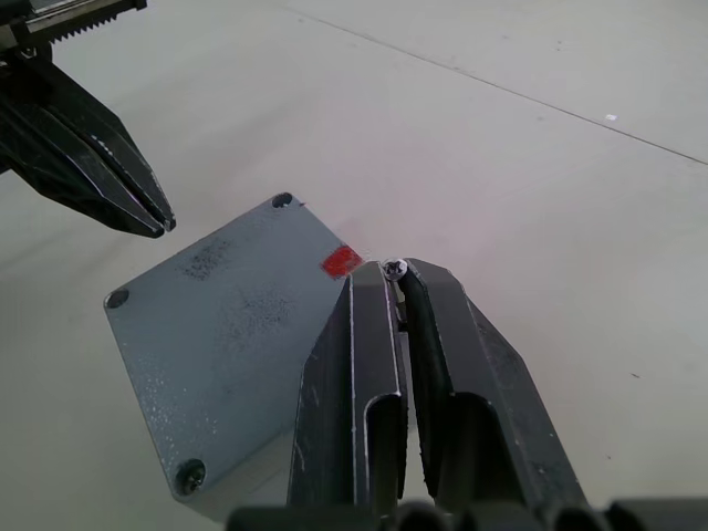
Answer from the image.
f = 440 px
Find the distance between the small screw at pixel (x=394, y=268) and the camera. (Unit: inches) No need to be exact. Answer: Close to 4 inches.
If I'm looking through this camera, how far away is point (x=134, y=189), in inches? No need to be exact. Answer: Estimated at 5 inches.
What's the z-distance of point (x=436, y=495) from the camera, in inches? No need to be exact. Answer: 3 inches, roughly.
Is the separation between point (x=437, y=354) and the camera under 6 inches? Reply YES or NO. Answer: YES
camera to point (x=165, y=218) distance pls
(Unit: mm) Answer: 144 millimetres from the camera.
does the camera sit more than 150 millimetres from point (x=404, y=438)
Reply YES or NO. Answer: NO
